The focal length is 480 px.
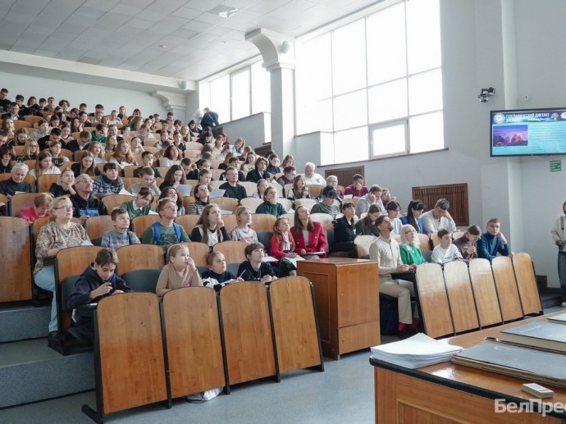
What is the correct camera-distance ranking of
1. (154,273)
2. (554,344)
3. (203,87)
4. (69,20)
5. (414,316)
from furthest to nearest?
(203,87) → (69,20) → (414,316) → (154,273) → (554,344)

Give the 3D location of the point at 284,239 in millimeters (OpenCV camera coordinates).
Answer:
(12, 257, 4598)

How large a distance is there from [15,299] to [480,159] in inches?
243

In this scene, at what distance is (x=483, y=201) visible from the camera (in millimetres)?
6941

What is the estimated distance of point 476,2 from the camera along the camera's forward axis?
7004 mm

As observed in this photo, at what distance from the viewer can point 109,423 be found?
8.56 ft

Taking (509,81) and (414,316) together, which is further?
(509,81)

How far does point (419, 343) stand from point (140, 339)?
76.5 inches

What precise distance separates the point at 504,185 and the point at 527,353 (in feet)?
20.0

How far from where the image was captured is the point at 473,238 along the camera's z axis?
17.9 ft

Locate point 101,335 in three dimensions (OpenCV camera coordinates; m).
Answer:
(-1.00, 0.68, 2.66)

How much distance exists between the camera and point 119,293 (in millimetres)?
2832

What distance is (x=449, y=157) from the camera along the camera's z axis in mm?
7562

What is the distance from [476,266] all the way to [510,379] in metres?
3.93

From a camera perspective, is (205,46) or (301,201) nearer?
(301,201)

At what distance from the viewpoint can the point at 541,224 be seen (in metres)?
6.64

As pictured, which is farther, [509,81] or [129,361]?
[509,81]

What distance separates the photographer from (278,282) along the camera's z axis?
3406 mm

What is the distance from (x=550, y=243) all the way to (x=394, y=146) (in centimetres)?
317

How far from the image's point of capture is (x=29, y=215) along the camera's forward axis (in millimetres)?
4070

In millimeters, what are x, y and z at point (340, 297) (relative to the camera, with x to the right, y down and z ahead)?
(445, 656, 3729)

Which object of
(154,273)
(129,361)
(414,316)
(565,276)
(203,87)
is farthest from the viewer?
(203,87)

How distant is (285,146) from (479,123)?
435 centimetres
